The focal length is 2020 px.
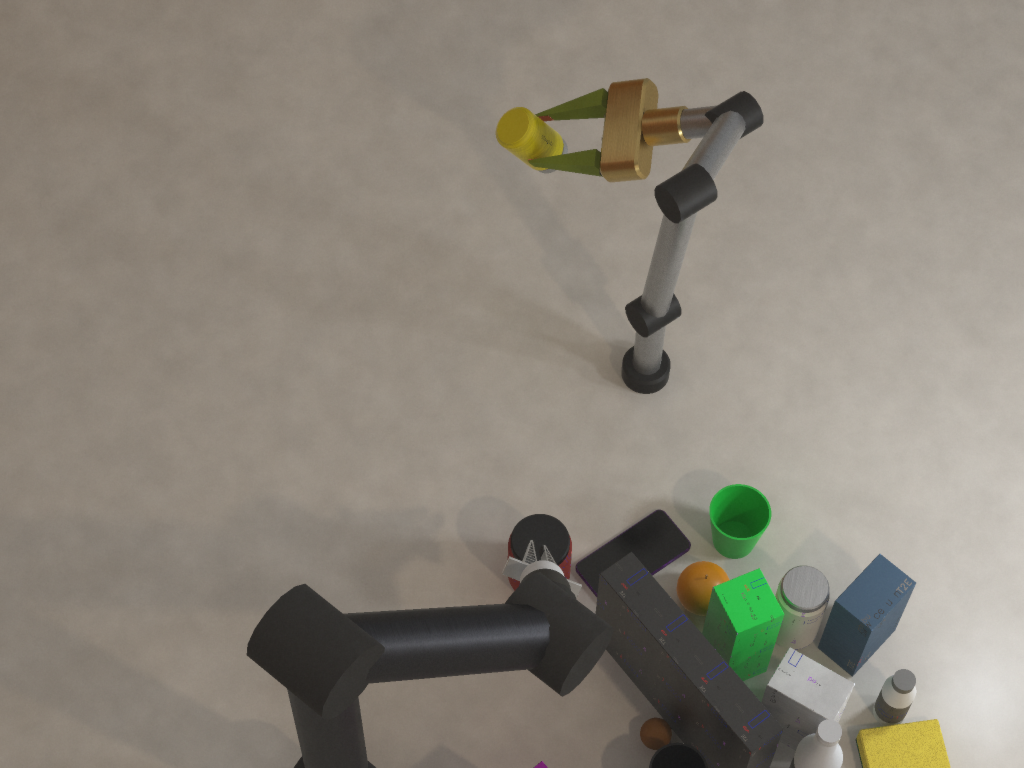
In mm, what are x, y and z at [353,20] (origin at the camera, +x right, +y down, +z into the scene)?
(-262, -601, 3335)

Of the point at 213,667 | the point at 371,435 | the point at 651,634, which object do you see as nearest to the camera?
the point at 651,634

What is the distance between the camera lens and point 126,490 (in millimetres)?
2909

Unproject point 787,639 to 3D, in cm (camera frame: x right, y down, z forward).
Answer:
(37.7, 35.0, 276.4)

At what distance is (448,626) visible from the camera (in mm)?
2250

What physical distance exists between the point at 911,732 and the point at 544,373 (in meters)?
0.751

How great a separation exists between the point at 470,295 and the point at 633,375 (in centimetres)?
29.2

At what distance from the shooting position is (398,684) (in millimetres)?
2767

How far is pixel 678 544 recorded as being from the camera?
286.3cm

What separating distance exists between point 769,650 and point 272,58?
4.254 ft

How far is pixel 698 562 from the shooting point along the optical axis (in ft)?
9.175

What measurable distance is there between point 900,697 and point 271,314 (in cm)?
109.3

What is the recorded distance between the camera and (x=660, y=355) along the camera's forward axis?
2.937 metres

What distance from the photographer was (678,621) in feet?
8.499

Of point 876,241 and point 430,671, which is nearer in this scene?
point 430,671

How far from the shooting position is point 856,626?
2656mm

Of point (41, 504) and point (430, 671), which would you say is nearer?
point (430, 671)
